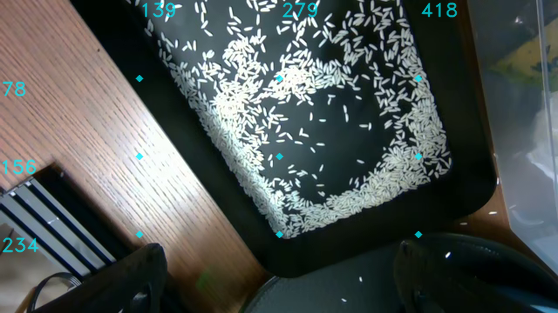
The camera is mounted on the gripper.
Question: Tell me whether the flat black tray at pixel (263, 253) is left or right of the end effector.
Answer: left

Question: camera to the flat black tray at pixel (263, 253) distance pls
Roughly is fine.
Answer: 0.24 meters

